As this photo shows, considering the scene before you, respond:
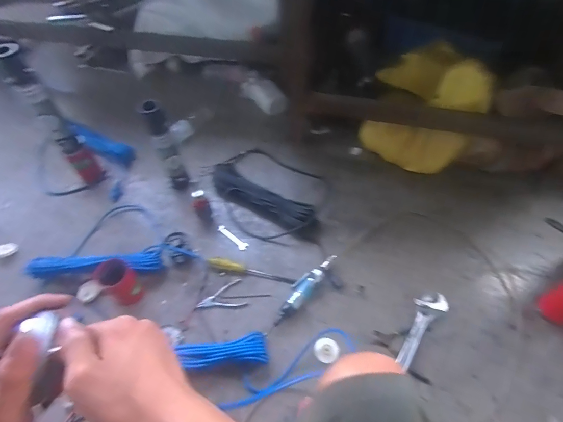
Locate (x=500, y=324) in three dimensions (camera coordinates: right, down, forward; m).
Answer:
(0.565, 0.294, 0.827)

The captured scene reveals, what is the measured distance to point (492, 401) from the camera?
0.72 meters

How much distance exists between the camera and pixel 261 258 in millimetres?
948

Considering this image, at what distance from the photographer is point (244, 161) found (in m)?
1.16

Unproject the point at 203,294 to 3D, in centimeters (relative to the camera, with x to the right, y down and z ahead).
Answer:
(-21.1, 22.8, 87.1)

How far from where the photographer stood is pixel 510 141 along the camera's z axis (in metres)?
1.02

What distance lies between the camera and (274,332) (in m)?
0.80

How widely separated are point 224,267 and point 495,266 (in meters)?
0.78

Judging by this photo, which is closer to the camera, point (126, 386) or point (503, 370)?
point (126, 386)

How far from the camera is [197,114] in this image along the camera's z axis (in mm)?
1314

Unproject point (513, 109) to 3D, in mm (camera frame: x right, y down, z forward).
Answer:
(711, -311, 982)

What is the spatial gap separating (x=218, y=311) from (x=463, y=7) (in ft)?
4.29

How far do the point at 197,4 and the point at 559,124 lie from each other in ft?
4.55

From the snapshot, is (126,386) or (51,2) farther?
(51,2)

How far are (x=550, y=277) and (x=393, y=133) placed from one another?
2.042 ft

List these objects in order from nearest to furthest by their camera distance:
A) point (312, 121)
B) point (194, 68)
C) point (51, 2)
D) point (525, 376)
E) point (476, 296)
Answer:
point (525, 376), point (476, 296), point (312, 121), point (194, 68), point (51, 2)

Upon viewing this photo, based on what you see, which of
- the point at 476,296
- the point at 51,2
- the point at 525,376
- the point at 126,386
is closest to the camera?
the point at 126,386

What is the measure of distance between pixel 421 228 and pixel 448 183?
0.636ft

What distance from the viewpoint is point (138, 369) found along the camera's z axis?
232mm

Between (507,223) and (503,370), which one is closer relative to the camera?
(503,370)

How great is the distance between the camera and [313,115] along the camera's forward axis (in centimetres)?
121.1

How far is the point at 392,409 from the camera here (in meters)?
0.29

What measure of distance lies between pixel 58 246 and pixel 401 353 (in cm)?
107.8
